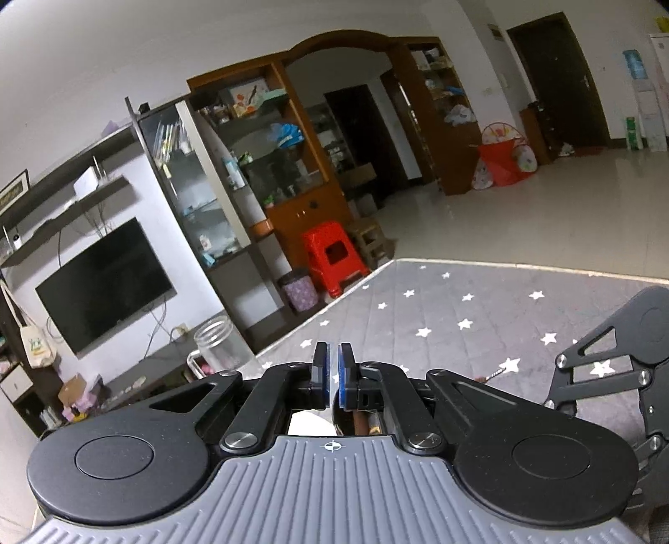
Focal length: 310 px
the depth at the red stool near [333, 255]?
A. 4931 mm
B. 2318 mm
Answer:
B
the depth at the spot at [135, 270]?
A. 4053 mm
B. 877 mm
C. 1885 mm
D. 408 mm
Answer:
C
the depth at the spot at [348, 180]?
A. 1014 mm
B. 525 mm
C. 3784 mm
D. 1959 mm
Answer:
C
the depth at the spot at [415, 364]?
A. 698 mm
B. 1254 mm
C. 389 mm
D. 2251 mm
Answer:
C
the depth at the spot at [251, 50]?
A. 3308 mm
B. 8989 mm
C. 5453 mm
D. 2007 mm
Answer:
D
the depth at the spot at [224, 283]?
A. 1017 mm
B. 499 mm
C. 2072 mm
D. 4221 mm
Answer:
C
